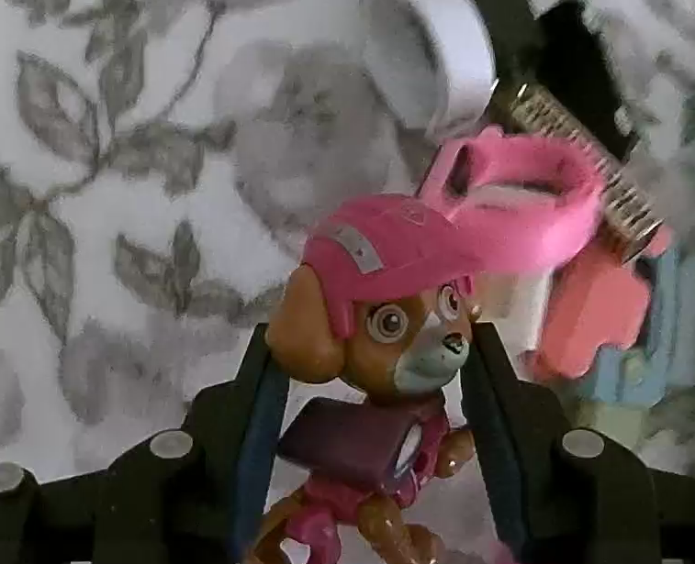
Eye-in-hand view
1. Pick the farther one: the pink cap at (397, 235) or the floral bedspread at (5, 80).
The floral bedspread.
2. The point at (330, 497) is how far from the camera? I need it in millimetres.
102 millimetres.
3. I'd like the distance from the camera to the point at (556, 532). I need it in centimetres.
6.9 centimetres.
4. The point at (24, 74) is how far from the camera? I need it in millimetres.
182 millimetres.
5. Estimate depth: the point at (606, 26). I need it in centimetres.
22.6 centimetres.
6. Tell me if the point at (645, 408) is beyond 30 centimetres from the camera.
No.
